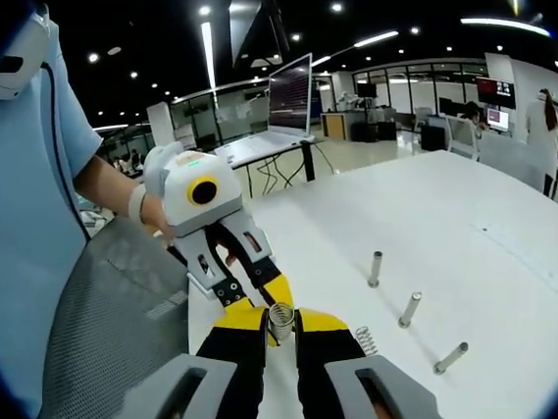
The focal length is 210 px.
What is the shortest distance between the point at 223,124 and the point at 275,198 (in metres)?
5.548

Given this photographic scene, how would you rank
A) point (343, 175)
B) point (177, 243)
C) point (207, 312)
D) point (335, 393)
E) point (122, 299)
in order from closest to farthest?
1. point (335, 393)
2. point (177, 243)
3. point (122, 299)
4. point (207, 312)
5. point (343, 175)

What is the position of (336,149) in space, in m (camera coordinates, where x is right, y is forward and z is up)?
(1.174, 4.008, 1.224)

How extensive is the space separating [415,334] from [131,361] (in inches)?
13.38

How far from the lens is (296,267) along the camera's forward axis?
0.329 m

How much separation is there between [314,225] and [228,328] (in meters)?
0.363

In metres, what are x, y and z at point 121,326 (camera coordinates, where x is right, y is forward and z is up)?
(-0.200, 0.174, -0.144)

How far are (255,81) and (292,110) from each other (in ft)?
18.247

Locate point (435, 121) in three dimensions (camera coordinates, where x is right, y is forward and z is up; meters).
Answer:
(3.389, 3.265, 1.964)

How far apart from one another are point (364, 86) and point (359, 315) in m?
5.030

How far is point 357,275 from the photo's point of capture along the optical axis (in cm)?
28.6

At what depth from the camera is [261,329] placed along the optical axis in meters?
0.086

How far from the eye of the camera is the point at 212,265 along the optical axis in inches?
6.56

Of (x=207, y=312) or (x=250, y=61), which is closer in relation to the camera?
(x=207, y=312)

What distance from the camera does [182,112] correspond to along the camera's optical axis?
502.1 centimetres

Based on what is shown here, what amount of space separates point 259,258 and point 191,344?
0.574 feet

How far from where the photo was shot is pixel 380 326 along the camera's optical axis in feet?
0.663

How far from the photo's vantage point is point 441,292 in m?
0.209

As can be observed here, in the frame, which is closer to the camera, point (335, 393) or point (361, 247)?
point (335, 393)

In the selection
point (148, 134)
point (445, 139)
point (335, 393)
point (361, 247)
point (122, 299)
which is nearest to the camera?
point (335, 393)

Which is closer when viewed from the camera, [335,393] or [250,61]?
[335,393]

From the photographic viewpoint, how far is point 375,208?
0.443m

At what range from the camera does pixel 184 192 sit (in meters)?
0.139
